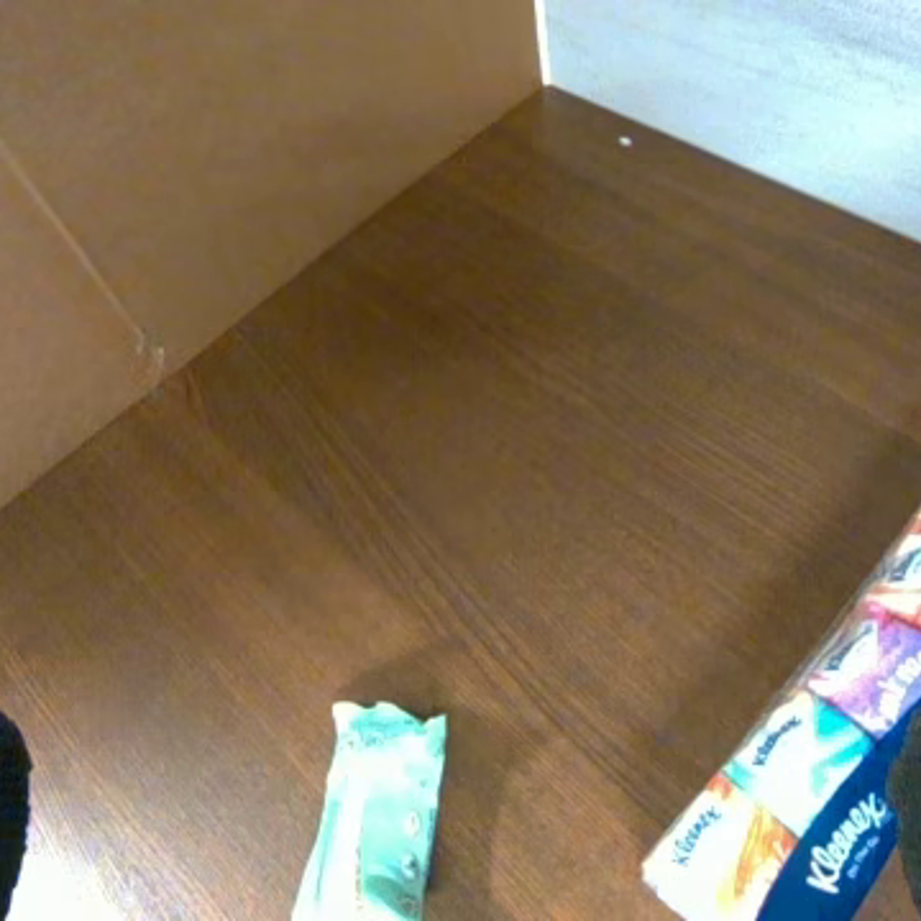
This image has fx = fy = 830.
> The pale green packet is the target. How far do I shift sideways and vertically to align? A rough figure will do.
Left: 5 cm; down: 25 cm
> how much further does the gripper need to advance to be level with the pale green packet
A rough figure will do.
Approximately 19 cm
